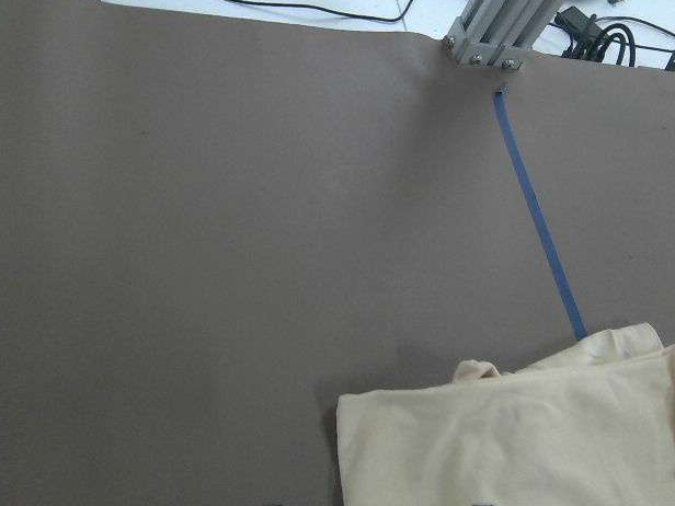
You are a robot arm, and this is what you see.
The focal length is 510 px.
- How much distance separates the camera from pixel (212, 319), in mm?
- 282 millimeters
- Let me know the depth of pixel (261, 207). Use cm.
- 32.3 centimeters
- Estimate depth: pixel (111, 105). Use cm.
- 32.7 centimeters
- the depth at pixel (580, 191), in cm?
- 41.0 centimeters
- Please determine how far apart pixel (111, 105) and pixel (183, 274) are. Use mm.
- 127 millimeters
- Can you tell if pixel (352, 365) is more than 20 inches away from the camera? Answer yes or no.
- No
